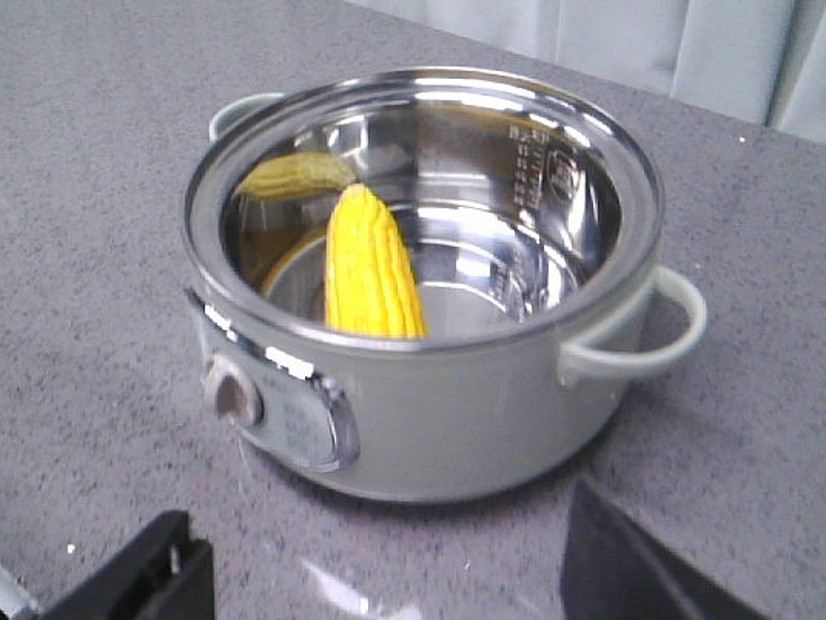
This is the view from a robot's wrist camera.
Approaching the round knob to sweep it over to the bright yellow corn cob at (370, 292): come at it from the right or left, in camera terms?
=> Left.
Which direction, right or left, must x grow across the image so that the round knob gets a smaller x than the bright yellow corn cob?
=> Right.
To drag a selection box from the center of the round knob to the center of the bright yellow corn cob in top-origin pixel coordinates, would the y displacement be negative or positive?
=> Negative.
